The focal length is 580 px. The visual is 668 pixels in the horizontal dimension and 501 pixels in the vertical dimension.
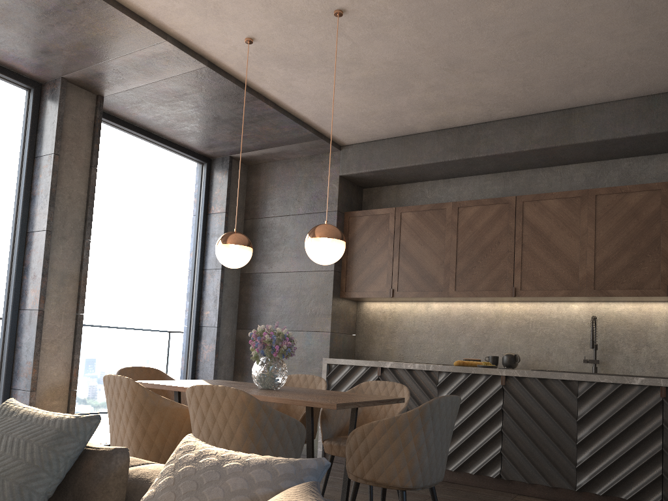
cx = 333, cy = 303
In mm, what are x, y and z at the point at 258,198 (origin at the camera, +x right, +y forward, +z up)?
(-821, 6224, 1131)

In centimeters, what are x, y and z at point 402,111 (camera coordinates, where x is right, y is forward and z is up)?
(57, 484, 161)

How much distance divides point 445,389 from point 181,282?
2860 millimetres

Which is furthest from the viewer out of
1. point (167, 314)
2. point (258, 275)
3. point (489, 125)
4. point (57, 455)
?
point (258, 275)

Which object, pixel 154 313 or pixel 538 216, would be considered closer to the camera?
pixel 538 216

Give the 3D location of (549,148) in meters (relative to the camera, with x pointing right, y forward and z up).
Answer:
(1.75, 4.68, 1.26)

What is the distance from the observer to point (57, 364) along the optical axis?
444 centimetres

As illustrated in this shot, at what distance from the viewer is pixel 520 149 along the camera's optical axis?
15.7ft

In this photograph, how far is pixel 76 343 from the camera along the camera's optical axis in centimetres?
455

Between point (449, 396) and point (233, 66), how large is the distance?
2931mm

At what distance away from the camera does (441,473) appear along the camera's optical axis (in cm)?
285

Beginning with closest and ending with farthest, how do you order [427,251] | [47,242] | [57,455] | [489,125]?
1. [57,455]
2. [47,242]
3. [489,125]
4. [427,251]

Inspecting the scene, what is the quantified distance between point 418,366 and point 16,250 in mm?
3335

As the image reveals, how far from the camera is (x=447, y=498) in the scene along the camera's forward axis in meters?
4.18

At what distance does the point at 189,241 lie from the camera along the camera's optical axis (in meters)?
5.97

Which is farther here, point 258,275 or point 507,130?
point 258,275

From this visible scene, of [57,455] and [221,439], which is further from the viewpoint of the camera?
[221,439]

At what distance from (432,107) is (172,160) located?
2646 millimetres

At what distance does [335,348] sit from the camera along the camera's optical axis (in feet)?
18.5

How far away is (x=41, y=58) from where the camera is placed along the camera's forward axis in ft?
13.7

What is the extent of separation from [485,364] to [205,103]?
3.19 m

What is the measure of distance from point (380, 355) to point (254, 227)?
1934mm

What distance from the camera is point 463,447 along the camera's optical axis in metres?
4.69
